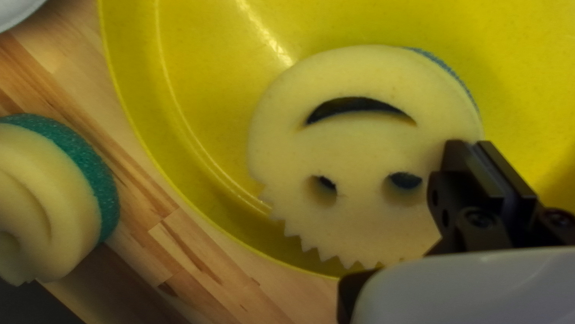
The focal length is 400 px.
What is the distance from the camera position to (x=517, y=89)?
0.18m

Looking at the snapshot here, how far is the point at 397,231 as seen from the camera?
172 mm

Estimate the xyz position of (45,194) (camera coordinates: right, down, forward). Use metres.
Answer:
(-0.133, 0.018, 0.227)

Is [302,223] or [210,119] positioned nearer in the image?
[302,223]

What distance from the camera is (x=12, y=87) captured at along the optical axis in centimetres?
25.1

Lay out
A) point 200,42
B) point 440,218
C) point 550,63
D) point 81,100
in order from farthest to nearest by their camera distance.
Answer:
point 81,100 → point 200,42 → point 550,63 → point 440,218

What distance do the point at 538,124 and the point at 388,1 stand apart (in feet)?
0.30

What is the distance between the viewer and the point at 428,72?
0.463 feet

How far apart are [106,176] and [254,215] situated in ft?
0.32

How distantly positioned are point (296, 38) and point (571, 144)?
0.467 ft

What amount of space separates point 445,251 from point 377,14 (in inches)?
4.79

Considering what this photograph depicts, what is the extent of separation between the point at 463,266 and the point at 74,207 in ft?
0.73

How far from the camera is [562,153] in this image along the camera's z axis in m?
0.19

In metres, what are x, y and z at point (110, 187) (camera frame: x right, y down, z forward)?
(-0.111, 0.016, 0.258)

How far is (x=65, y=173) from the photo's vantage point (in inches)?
9.12

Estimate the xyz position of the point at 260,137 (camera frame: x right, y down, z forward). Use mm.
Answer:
(-11, -10, 167)

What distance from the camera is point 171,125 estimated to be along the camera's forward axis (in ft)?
0.74

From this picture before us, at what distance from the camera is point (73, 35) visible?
22.8cm

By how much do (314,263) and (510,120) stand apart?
127 mm

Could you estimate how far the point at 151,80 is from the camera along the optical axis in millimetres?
216

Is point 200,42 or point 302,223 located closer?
point 302,223

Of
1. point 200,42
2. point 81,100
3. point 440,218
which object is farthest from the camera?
point 81,100

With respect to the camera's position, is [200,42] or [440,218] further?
[200,42]
